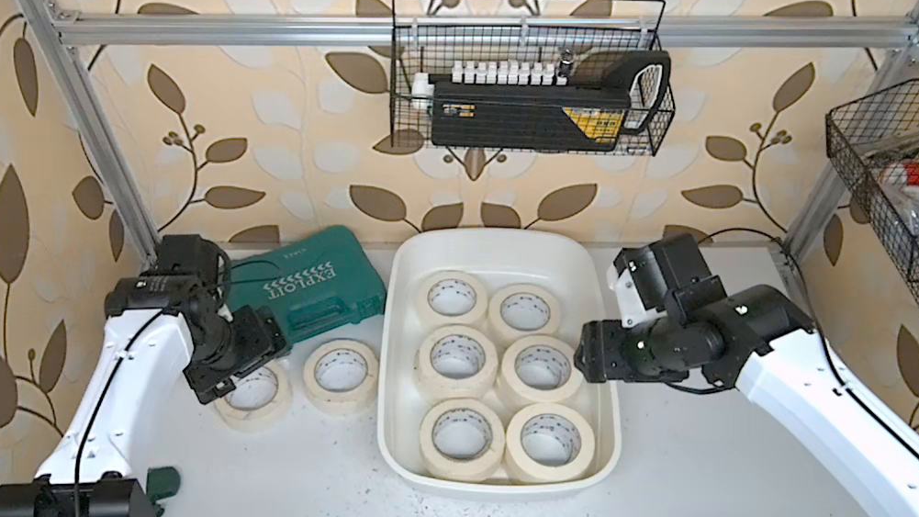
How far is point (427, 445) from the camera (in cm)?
90.1
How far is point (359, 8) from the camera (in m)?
0.931
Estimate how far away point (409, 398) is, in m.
1.031
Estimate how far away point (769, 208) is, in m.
1.210
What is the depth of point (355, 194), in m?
1.180
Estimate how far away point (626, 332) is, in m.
0.723
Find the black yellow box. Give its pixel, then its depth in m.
(603, 97), 0.852 m
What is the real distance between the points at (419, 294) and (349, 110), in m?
0.313
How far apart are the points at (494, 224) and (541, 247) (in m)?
0.148
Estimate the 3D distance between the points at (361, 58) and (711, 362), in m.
0.675
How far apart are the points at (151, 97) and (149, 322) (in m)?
0.602
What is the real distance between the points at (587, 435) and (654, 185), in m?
0.497
